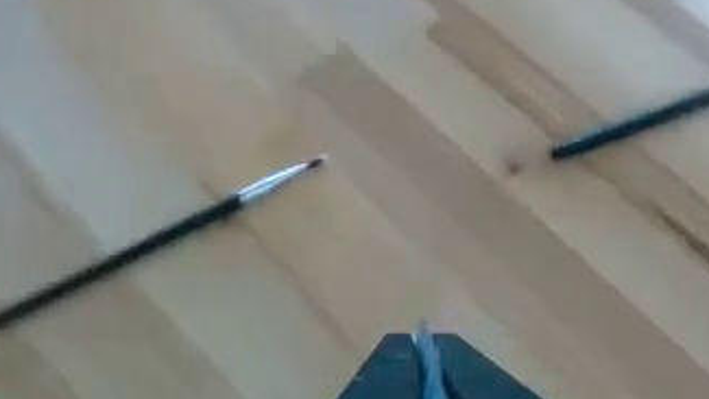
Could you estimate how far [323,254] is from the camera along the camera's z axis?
0.928ft

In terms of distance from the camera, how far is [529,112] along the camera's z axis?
31.1cm

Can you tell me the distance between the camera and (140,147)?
11.79 inches

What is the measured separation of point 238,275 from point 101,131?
8.7cm

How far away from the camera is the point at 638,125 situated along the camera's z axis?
0.308m

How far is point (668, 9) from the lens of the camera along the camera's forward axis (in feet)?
1.098

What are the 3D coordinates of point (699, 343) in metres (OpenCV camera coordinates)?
(0.135, 0.056, 0.271)

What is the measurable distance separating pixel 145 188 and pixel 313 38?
0.327 ft

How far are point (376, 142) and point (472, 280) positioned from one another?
0.071 m

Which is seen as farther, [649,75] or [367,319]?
[649,75]

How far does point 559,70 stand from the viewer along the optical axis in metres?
0.320

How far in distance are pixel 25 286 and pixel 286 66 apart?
0.461 ft

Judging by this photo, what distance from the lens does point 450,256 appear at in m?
0.284

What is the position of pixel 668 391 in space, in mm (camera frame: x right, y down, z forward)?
(120, 73, 264)

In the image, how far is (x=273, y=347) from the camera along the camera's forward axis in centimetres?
26.8

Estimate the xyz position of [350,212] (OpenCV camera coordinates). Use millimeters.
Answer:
(-2, 6, 290)

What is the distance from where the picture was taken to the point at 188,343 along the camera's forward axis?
0.878ft

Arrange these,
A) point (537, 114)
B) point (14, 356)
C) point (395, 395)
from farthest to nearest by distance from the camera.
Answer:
point (537, 114) → point (14, 356) → point (395, 395)

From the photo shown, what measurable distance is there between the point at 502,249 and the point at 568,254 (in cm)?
2.7

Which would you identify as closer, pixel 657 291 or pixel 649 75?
pixel 657 291

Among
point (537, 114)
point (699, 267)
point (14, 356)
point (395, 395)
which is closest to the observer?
point (395, 395)

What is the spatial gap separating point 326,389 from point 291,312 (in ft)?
0.106

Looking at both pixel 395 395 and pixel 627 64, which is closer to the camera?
pixel 395 395
